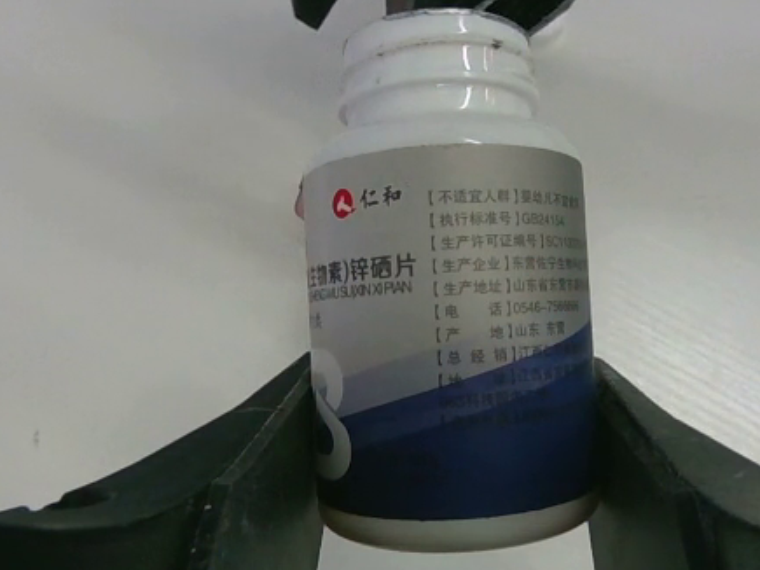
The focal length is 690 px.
Prompt: How much is the width of the white pill bottle? Don't use digits.
Response: Five centimetres

Prompt: From the camera, how far is the white pill bottle? Don't use digits.
Response: Ten centimetres

Prompt: Whats the length of the white pill bottle
Don't use digits.
Response: Eight centimetres

Prompt: Estimate the distance that separates the white pill bottle near 448,268 and the small round red logo near 343,200. Don't use digits.
Response: Two centimetres

